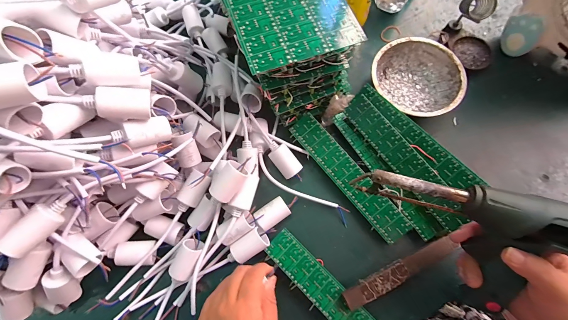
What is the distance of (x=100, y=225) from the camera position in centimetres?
30.3

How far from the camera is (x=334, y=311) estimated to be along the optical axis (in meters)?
0.302

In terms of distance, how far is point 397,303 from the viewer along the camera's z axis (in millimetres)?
312

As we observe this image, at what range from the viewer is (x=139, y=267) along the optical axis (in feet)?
1.051

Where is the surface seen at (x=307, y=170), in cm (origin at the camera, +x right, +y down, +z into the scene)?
(3.4, 1.5, 37.2)

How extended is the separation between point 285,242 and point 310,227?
4.2 centimetres

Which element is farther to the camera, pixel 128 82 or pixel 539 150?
pixel 539 150

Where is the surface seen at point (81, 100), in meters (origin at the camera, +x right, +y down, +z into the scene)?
(-0.182, -0.053, 0.229)

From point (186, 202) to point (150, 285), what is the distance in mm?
122

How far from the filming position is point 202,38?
415 millimetres

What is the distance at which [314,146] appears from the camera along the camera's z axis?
0.360 m

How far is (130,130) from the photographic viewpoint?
0.826 feet

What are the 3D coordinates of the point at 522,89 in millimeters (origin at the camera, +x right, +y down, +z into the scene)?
(361, -107, 388)

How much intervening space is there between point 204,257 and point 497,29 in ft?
1.881

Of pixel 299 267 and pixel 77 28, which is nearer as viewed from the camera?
pixel 77 28

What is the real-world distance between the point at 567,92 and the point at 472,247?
1.076 ft

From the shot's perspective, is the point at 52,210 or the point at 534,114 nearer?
the point at 52,210

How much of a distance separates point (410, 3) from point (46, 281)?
65.1cm

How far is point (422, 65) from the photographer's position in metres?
0.401

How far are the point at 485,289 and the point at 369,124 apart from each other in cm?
22.1

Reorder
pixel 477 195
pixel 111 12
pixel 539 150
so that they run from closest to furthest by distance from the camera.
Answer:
1. pixel 477 195
2. pixel 111 12
3. pixel 539 150

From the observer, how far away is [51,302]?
11.87 inches

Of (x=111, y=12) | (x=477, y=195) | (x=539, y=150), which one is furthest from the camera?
(x=539, y=150)
